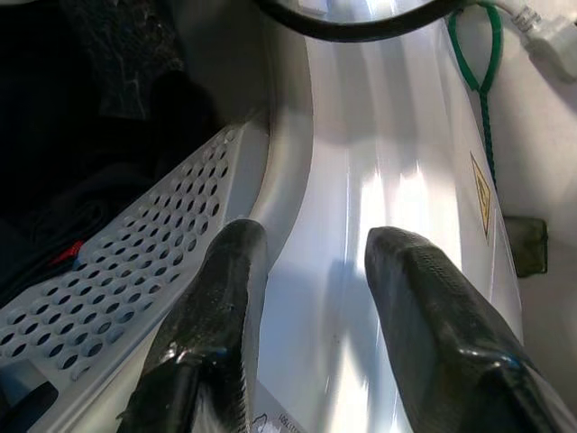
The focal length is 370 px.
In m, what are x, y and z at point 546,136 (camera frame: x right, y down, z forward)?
(0.229, -0.070, 0.327)

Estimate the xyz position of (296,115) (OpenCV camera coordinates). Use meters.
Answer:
(0.002, -0.043, 0.160)

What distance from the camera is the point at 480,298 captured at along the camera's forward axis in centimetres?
6.4

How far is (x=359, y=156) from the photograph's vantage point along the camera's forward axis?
0.604 ft

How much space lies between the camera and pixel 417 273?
0.233ft

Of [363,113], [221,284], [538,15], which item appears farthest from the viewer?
[538,15]

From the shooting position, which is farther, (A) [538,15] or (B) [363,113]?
(A) [538,15]

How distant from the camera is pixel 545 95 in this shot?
308 millimetres

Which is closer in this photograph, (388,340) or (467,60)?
(388,340)

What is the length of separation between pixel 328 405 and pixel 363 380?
17 millimetres

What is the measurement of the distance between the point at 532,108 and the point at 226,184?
0.306 metres

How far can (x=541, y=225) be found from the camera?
0.366 metres

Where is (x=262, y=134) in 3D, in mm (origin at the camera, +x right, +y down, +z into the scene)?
(-13, -35, 162)

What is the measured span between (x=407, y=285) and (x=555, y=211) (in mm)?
363

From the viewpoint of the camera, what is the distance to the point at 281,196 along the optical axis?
143 mm

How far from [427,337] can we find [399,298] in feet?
0.044

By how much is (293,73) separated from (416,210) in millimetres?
89

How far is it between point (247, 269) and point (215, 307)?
0.041ft

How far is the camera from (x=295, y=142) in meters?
0.158

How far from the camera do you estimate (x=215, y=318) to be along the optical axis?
60mm

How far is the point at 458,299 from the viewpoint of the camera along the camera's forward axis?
0.207 feet

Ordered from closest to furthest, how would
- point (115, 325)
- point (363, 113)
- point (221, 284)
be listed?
1. point (221, 284)
2. point (115, 325)
3. point (363, 113)
